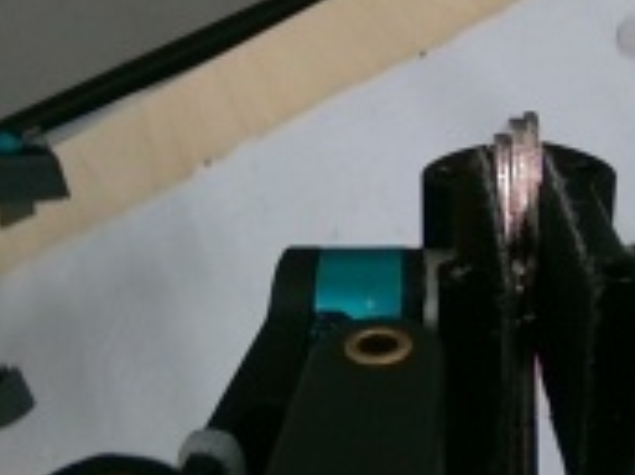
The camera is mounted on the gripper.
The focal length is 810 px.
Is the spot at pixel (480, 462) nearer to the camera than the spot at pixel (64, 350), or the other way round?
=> The spot at pixel (480, 462) is closer to the camera.
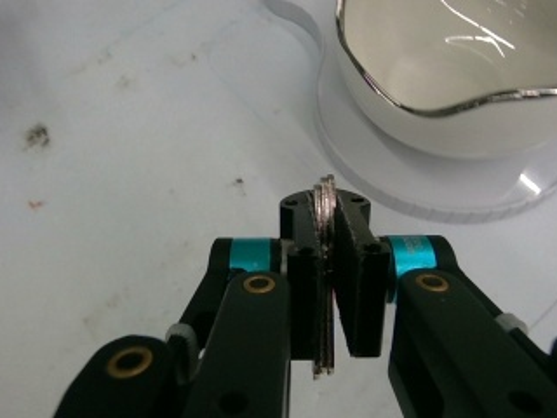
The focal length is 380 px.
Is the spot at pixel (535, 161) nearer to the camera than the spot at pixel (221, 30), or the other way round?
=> The spot at pixel (535, 161) is closer to the camera.
